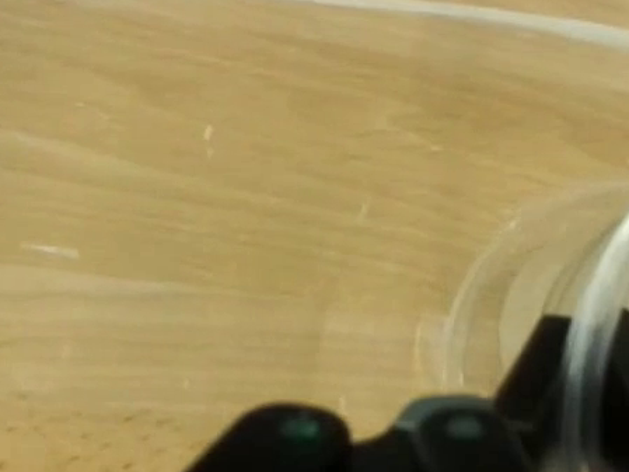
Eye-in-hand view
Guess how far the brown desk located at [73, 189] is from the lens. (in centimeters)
34.4
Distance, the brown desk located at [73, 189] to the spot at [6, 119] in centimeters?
3.0
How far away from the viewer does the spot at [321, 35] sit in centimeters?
35.3
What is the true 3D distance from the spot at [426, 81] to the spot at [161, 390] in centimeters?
13.7
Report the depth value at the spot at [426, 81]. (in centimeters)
35.6
